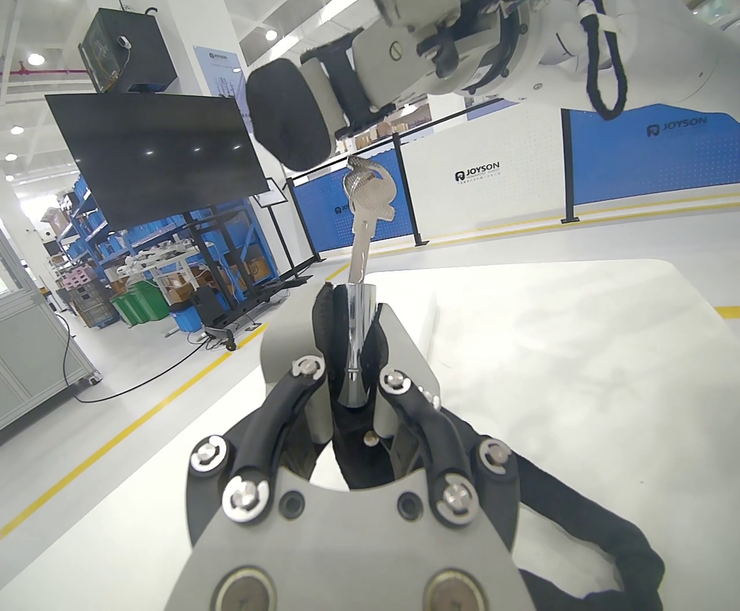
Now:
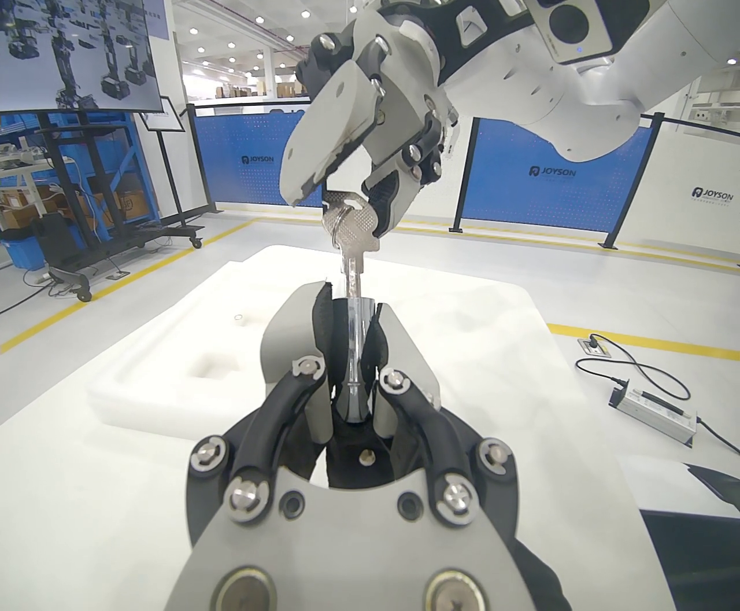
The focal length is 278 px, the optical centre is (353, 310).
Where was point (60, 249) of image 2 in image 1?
[211, 312]
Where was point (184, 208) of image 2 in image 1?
[295, 263]
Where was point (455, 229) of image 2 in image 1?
[569, 219]
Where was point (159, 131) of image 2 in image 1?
[269, 205]
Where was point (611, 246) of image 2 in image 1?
out of view
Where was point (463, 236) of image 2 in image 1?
[582, 224]
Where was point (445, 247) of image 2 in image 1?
[561, 241]
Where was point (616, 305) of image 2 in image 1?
out of view
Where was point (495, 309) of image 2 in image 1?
[630, 291]
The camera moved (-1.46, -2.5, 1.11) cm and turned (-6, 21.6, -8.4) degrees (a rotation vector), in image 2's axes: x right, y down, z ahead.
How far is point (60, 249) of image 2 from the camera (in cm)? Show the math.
In image 1: (211, 312)
Lens distortion: too large to triangulate
Estimated depth ≈ 159.9 cm
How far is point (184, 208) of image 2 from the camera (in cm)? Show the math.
In image 1: (295, 263)
Lens distortion: small
With the camera's turn undone = (295, 263) rotated by (6, -21.6, 8.4) degrees = (179, 203)
Disparity in x = 179 - 184 = -5 px, too small to triangulate
Estimated depth ≈ 305.0 cm
